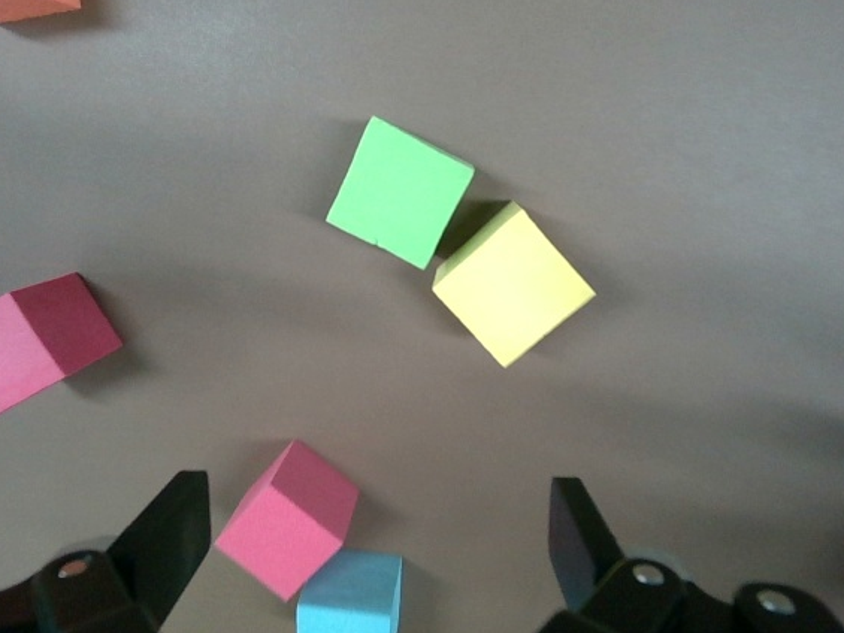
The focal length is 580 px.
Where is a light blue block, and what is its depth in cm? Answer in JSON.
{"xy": [350, 600], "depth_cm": 37.5}
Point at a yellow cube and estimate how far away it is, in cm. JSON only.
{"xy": [507, 284], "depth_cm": 30.4}
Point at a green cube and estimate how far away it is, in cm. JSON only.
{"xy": [404, 187], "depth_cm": 29.9}
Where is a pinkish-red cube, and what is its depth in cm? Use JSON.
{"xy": [42, 332], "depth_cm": 34.4}
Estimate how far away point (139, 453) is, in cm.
42.1
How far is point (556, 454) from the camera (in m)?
0.39
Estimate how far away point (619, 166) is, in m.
0.34
